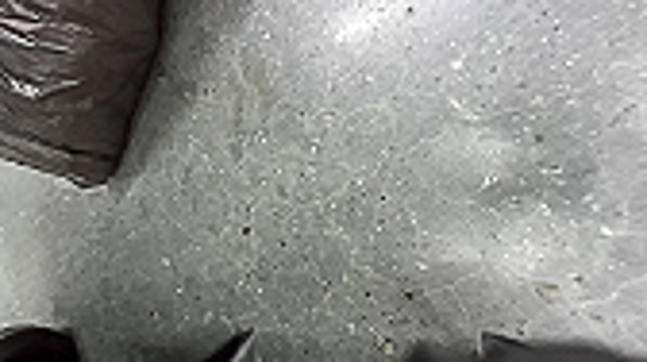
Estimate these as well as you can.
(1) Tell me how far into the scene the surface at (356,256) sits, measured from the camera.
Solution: From where the picture was taken, the surface at (356,256) is about 0.28 m away.
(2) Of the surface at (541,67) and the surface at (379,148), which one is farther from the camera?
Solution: Depth comparison of the surface at (379,148) and the surface at (541,67): the farther is the surface at (379,148).
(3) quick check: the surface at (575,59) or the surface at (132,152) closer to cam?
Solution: Of the two, the surface at (575,59) and the surface at (132,152), the one nearest the camera is the surface at (575,59).
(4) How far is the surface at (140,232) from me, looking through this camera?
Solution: Measured from the camera, the surface at (140,232) is 0.42 m away.
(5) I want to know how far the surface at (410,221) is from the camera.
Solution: The camera sees the surface at (410,221) at a depth of 0.25 m.
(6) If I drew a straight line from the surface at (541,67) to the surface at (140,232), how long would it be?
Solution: The Euclidean distance from the surface at (541,67) to the surface at (140,232) measures 0.43 m.
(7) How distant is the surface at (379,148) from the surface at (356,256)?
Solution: Straight-line distance, the surface at (356,256) to the surface at (379,148): 0.09 m.
